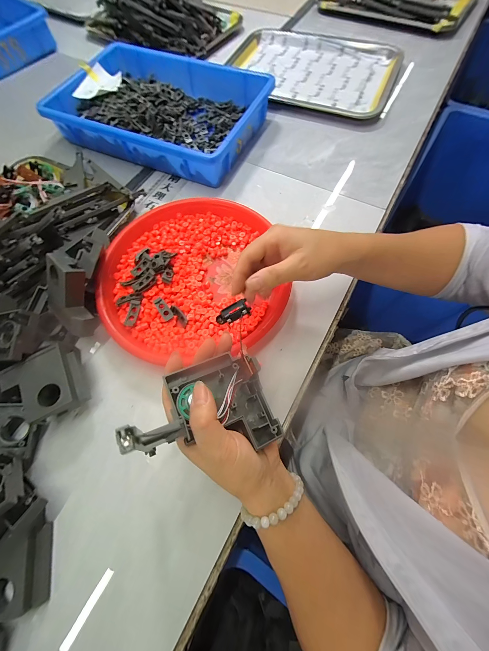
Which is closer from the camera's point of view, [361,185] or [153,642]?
[153,642]

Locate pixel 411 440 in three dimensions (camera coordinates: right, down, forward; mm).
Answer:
(149, 102, 215)

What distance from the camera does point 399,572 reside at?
0.166 meters

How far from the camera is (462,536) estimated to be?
14.6cm

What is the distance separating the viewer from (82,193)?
36.3cm

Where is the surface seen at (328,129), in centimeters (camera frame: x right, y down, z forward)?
(16.4, -38.4, 47.3)

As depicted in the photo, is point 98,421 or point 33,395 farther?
point 98,421

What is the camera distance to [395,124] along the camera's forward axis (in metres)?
0.465

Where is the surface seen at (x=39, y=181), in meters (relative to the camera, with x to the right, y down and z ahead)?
(-0.332, -0.233, 0.391)

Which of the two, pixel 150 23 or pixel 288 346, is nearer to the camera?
pixel 288 346

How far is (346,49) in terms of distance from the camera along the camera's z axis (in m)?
0.566

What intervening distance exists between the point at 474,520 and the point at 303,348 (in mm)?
202

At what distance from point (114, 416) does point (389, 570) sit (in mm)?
289

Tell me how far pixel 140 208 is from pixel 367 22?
76.5cm

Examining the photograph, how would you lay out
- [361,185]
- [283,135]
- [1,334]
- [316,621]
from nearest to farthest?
[316,621] → [1,334] → [361,185] → [283,135]

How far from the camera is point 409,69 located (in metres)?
0.507

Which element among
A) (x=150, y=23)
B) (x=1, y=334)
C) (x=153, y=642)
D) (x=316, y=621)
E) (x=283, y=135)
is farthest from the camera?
(x=150, y=23)

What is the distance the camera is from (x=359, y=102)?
49.3cm

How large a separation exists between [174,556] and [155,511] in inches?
1.71

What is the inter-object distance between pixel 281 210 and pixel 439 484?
390mm

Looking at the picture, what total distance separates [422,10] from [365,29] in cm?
11.9

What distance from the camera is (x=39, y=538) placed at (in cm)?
23.8

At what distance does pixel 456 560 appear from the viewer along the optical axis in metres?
0.144
